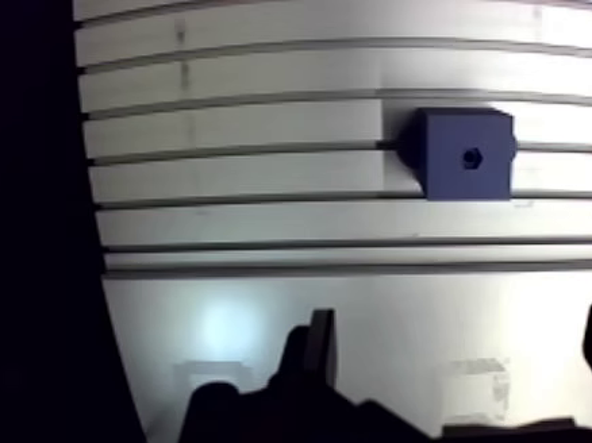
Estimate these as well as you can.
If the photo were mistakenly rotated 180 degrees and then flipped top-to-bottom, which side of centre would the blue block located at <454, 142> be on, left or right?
left
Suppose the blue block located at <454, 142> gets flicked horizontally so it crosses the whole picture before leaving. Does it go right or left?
left
